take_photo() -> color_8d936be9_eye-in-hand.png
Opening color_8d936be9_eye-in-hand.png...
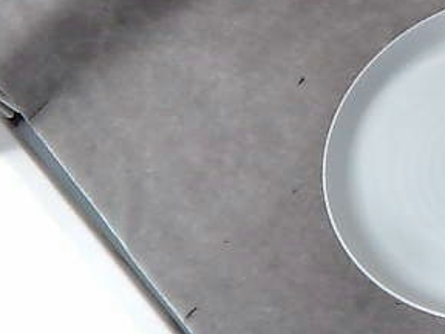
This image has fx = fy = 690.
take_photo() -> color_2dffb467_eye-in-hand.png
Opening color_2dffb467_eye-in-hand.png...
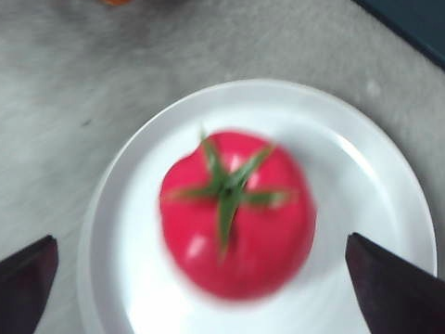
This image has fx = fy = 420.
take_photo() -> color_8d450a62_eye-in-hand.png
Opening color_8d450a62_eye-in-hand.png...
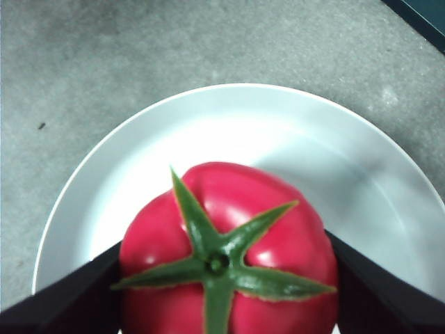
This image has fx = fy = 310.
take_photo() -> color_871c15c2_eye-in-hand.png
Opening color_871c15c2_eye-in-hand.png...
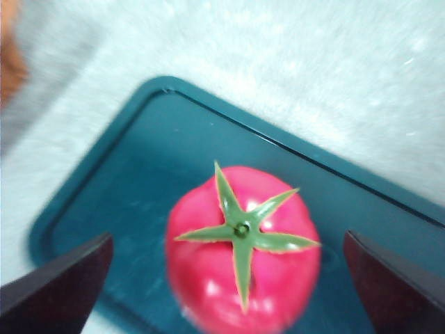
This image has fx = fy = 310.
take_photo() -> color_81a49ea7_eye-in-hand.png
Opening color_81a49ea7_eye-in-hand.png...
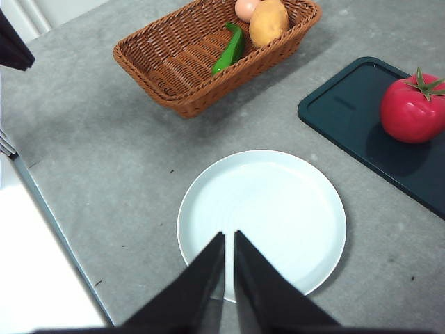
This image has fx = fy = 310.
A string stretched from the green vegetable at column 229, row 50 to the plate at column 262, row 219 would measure 265 mm.
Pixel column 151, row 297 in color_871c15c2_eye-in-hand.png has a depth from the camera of 189 mm.
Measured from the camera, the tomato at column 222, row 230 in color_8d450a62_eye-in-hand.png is 86 mm away.
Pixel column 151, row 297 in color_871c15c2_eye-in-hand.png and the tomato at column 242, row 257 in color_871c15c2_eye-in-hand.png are 91 mm apart.
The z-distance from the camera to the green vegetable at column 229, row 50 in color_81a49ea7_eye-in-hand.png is 477 mm.
